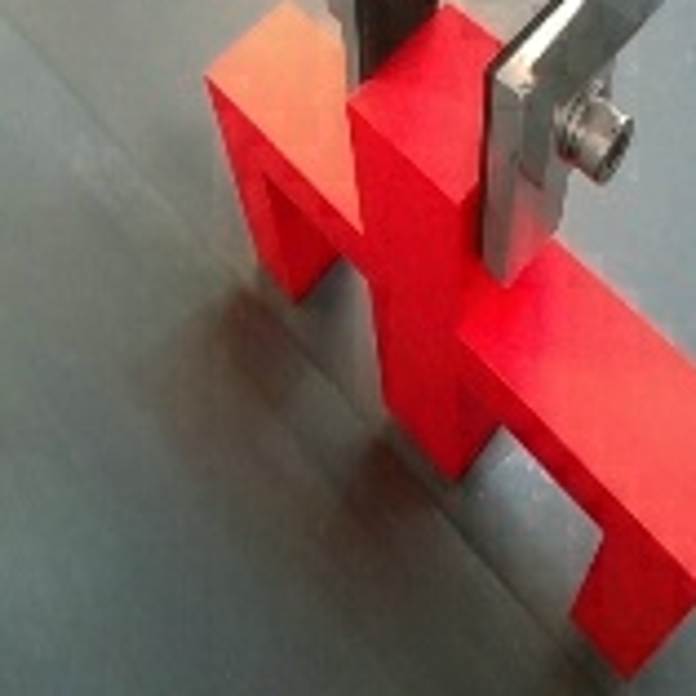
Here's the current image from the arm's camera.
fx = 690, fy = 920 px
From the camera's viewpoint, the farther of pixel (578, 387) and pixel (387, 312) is pixel (387, 312).
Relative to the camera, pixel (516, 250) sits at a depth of 14 cm.
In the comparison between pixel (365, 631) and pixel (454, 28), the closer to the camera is pixel (454, 28).
